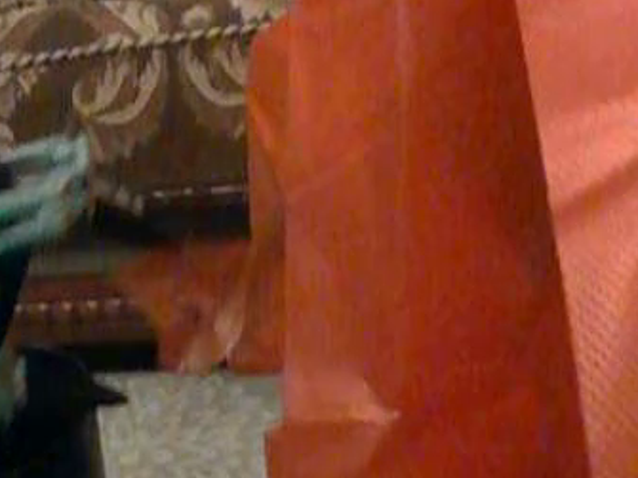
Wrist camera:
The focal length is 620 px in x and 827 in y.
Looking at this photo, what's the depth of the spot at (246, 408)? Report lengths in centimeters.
99.9

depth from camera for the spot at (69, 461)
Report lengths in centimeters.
43.5

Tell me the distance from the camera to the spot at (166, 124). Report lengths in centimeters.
89.2

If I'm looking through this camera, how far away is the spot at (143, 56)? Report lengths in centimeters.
88.9

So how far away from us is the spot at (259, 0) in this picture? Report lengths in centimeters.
91.9

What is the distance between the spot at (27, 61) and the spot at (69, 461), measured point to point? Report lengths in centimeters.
59.1

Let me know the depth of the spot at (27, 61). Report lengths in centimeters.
88.9

